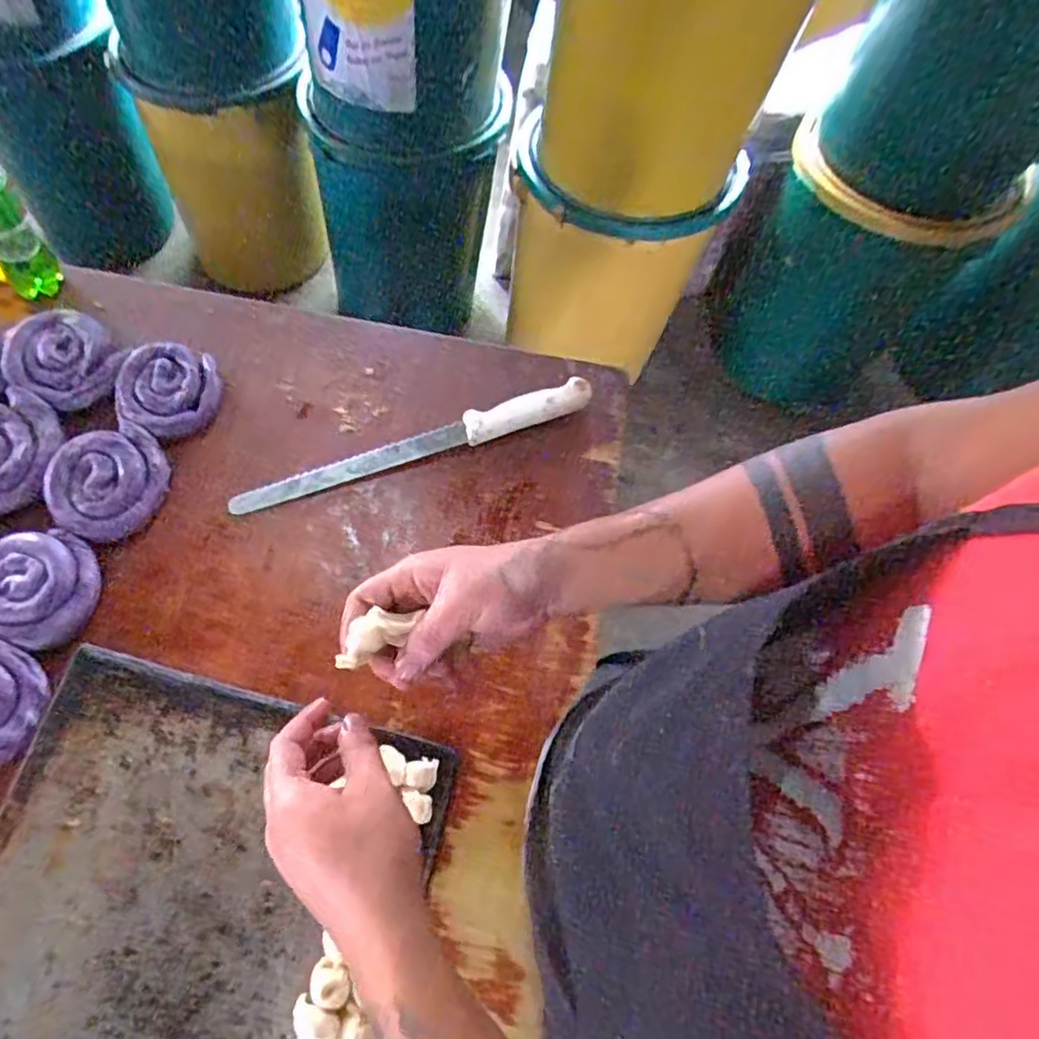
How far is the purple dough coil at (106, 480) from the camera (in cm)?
64.3
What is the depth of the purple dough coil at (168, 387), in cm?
69.0
